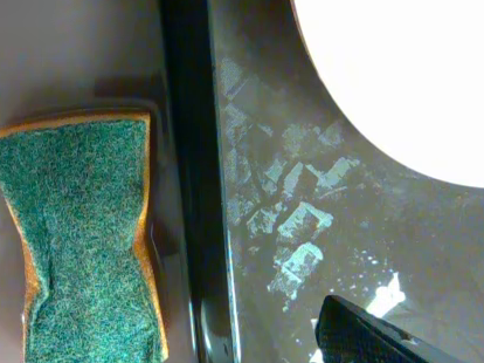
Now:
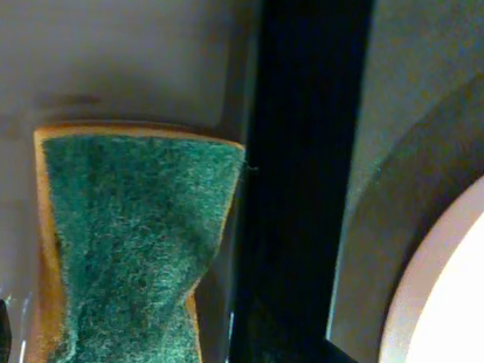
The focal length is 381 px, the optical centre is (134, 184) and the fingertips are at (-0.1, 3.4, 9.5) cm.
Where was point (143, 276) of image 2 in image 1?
[78, 231]
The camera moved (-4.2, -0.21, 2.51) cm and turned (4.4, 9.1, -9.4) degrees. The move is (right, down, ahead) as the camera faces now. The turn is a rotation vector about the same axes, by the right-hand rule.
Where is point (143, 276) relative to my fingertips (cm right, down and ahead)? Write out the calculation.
Same point in image 1: (78, 231)
Lens distortion: small
Without the rotation = (78, 231) rotated by (-4.4, -9.1, 9.4) degrees = (3, 248)
Parallax in x = 3 - 143 = -140 px
Pixels from centre = 3 - 134 = -131 px
Depth = (focal length * move right - pixels from centre * move ahead) / parallax = (381 * (-4.2) - (-131) * 2.51) / (-140) = (-1600.2 - (-328.81)) / (-140) = -1271.39 / (-140) = 9.1 cm
Right of the camera = (x - centre x) * depth / focal length = (143 - 134) * 9.1 / 381 = 0.2 cm
Down from the camera = (y - centre y) * depth / focal length = (276 - 184) * 9.1 / 381 = 2.2 cm
From the fingertips = (right, down, depth) - fingertips = (0.2, 2.2, 9.1) - (-0.1, 3.4, 9.5) = (0.3, -1.2, -0.4) cm
Between the fingers? maybe
